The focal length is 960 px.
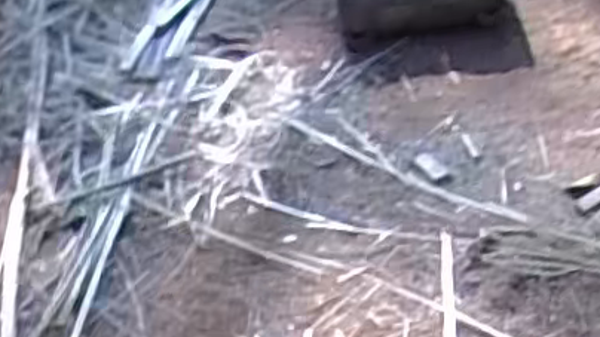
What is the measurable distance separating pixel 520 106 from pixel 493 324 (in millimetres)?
463

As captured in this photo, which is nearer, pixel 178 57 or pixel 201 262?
pixel 201 262

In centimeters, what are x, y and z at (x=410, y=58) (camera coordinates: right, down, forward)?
(18.9, -18.8, 162.3)

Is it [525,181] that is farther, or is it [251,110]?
[251,110]

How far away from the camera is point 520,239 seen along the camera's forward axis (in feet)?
4.020

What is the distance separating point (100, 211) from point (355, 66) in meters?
0.521

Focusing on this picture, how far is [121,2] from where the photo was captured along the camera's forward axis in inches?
84.71

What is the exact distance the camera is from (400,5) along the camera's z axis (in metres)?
1.705

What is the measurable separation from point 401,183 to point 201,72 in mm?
548

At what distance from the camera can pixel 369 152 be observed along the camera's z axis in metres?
1.478

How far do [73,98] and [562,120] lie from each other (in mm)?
881

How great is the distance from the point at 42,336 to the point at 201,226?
0.872ft

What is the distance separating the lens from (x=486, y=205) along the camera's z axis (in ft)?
4.261

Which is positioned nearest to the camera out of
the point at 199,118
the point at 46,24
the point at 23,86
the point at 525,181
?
the point at 525,181

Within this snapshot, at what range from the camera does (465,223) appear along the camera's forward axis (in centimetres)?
127.1

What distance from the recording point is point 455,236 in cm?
125.3

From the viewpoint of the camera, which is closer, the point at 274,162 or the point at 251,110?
the point at 274,162

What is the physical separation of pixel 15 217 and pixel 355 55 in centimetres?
64.6

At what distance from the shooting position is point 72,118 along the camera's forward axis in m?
1.727

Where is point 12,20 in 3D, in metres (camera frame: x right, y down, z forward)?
(-0.633, -0.329, 2.148)

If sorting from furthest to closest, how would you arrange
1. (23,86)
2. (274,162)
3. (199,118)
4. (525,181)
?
(23,86)
(199,118)
(274,162)
(525,181)

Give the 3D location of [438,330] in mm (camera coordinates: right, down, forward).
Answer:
(165, 192, 1135)

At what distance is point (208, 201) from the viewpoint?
4.758 feet
